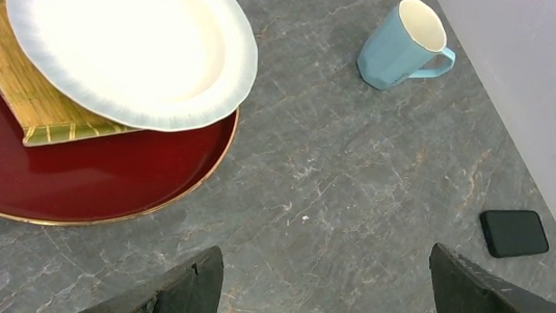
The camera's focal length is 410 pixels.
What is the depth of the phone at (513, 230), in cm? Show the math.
Physical size ≈ 7.8 cm
Opposite edges: (512, 210), (516, 256)
Apparent size = √((516 - 512)² + (256 - 210)²) = 46 px
Distance from the camera = focal length · physical size / apparent size = 410 · 7.8 / 46 = 69.5 cm
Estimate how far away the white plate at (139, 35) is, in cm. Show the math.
Physical size ≈ 20.4 cm
Opposite edges: (19, 42), (255, 42)
Apparent size = 255 - 19 = 236 px
Distance from the camera = focal length · physical size / apparent size = 410 · 20.4 / 236 = 35.4 cm
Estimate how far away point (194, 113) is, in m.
0.371
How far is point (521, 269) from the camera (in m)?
0.651
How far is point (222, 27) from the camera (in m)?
0.423
